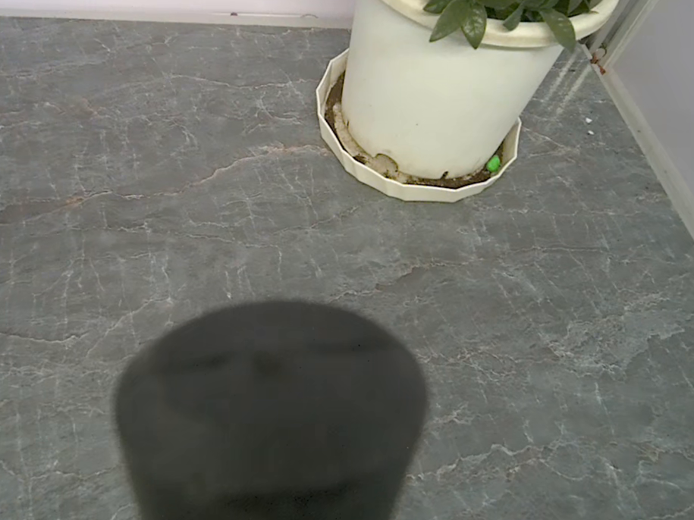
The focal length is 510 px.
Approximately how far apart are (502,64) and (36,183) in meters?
0.328

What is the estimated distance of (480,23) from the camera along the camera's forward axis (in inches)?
10.69

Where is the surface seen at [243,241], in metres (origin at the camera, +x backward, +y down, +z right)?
(-0.356, -0.013, -0.075)

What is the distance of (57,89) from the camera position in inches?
15.45

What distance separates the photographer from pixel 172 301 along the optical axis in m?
0.322

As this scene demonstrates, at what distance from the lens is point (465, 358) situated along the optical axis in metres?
0.349

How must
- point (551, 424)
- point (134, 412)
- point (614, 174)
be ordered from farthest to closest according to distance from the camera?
point (614, 174), point (551, 424), point (134, 412)

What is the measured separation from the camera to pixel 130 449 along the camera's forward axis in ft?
0.159

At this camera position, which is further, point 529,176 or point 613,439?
point 529,176

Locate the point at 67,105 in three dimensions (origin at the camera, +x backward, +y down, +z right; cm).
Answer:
(-38.6, -12.1, -23.5)

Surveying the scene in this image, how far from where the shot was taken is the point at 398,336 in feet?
1.129

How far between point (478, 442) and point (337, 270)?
0.127 m

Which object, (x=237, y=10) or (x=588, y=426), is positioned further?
(x=237, y=10)

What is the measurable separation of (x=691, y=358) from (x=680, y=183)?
15.7cm

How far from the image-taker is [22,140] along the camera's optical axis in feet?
1.180

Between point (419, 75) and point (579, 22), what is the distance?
8.7cm

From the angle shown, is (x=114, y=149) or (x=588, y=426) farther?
(x=114, y=149)

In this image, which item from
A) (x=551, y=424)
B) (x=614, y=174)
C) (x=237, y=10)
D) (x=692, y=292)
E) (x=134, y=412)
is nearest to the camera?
(x=134, y=412)

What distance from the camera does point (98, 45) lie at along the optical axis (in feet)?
1.404

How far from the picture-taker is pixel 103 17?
0.463 metres

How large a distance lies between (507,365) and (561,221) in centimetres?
13.1

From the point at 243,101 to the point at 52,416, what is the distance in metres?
0.274

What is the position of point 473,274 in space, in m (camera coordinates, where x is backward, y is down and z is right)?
(-0.381, 0.007, 0.085)
